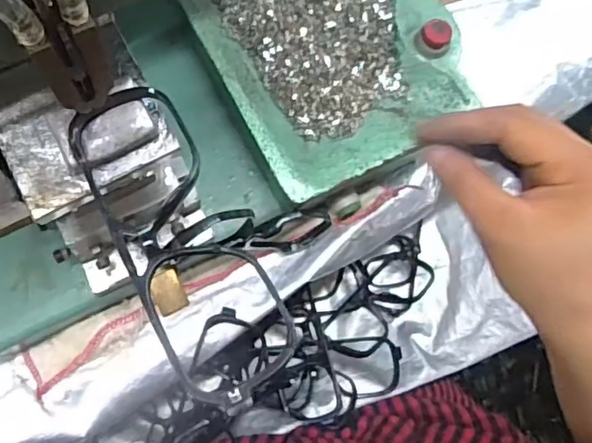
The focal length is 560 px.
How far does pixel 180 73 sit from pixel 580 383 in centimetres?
31.6

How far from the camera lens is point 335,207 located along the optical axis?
0.44 meters

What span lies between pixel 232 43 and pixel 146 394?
262 millimetres

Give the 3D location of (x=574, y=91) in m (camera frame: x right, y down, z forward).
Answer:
(0.238, -0.116, 0.536)

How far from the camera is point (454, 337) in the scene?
61.6cm

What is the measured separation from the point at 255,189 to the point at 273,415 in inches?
8.64

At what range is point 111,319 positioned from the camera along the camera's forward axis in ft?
1.28

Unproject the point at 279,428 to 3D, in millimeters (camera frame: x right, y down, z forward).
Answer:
(-19, 177, 503)

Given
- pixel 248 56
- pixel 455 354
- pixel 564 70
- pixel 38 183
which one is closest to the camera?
pixel 38 183

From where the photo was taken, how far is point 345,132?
401 mm

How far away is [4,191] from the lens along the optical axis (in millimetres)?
233

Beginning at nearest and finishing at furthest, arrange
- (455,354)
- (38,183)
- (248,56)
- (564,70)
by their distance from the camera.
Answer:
(38,183)
(248,56)
(564,70)
(455,354)

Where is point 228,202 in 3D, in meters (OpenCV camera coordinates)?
(-0.050, -0.014, 0.397)

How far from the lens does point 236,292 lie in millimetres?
427

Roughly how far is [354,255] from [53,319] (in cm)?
22.9

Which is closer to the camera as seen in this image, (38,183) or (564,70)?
(38,183)

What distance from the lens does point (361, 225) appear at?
1.478 ft

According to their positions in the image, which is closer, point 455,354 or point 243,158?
point 243,158

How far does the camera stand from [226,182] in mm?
403

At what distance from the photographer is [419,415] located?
20.60 inches

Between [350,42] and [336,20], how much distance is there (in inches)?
0.74

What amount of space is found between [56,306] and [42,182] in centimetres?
15.1
